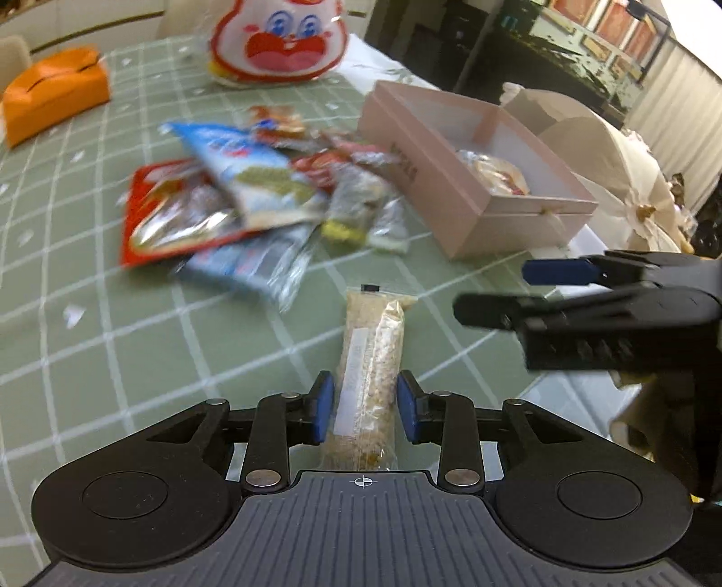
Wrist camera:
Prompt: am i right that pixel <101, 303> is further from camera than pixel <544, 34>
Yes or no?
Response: No

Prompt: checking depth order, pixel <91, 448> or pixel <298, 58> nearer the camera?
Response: Looks like pixel <91, 448>.

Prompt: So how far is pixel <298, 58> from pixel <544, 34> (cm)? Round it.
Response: Somewhere around 221 cm.

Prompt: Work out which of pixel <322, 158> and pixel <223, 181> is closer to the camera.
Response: That would be pixel <223, 181>.

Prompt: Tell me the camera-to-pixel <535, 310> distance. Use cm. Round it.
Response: Pixel <535, 310> sits about 13 cm away.

